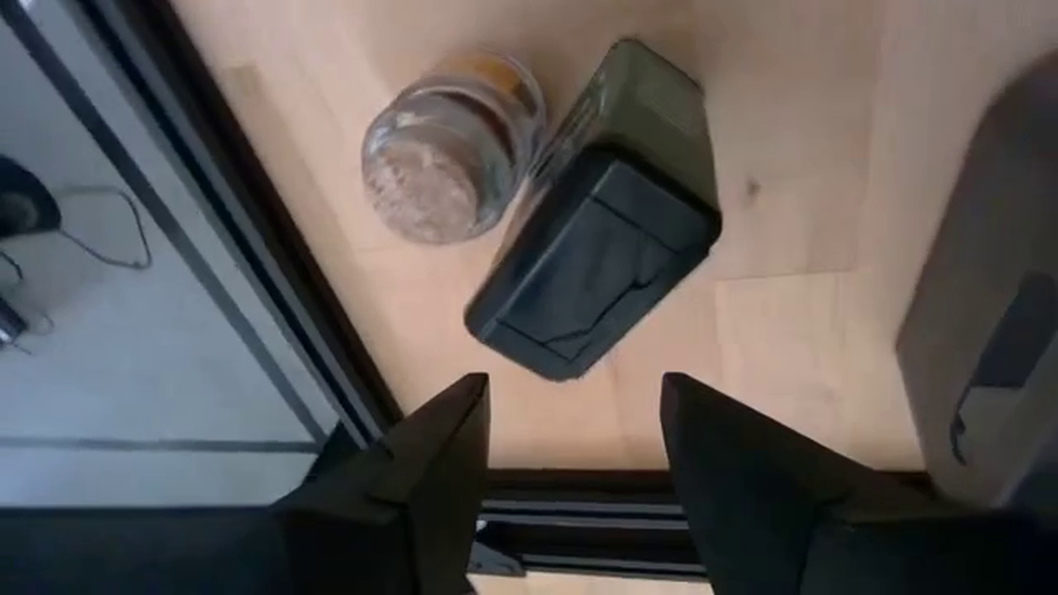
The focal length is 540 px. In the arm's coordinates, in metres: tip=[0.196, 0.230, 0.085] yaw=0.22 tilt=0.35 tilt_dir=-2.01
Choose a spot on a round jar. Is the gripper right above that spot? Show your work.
Round jar: at (453, 139)
Where the gripper would land: (590, 360)
Gap right in the image ≈ -0.038 m
Gap up in the image ≈ 0.038 m
Image right, in the arm's axes = (cos(yaw), sin(yaw)) = (cos(0.22), sin(0.22)) = (0.976, 0.218)
Image up, in the arm's axes = (-sin(yaw), cos(yaw)) = (-0.218, 0.976)
Move = gap right × image right + gap up × image up = -0.038 × (0.976, 0.218) + 0.038 × (-0.218, 0.976) = (-0.045, 0.029) m
New position = tip + move = (0.196, 0.230) + (-0.045, 0.029) = (0.151, 0.259) m
Length of the move = √((-0.045)² + 0.029²) = 0.054 m
Lined up (within 0.02 m)? 0.054 ≥ 0.02, so no
